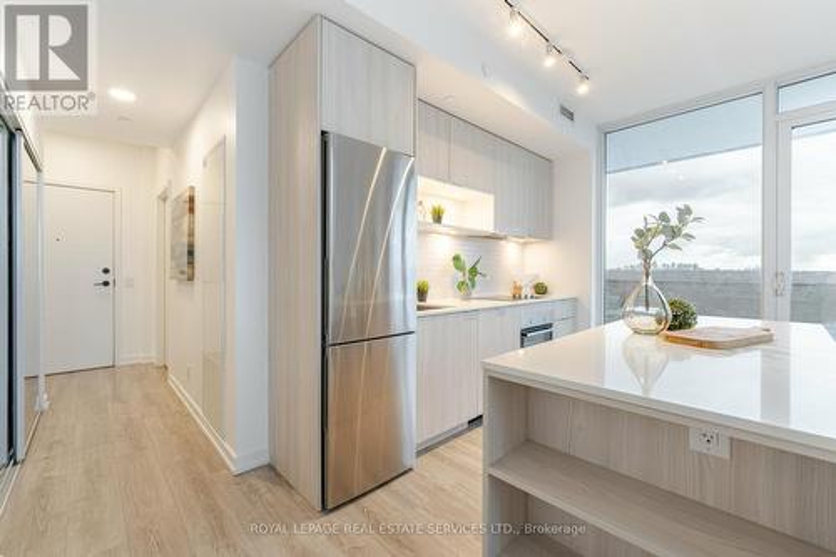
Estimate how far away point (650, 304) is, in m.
1.57
